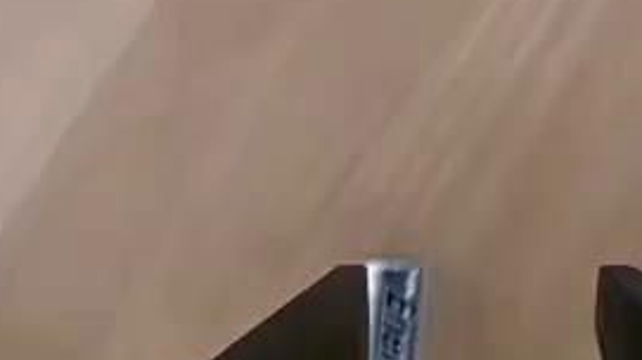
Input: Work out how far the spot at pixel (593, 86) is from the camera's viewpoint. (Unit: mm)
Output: 132 millimetres
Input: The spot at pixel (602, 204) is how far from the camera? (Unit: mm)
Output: 132 millimetres
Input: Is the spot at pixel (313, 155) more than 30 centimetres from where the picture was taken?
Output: no
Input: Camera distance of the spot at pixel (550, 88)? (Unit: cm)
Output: 13.3 centimetres
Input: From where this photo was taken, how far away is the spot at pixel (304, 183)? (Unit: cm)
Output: 14.1 centimetres
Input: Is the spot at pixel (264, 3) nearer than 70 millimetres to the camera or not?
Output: no
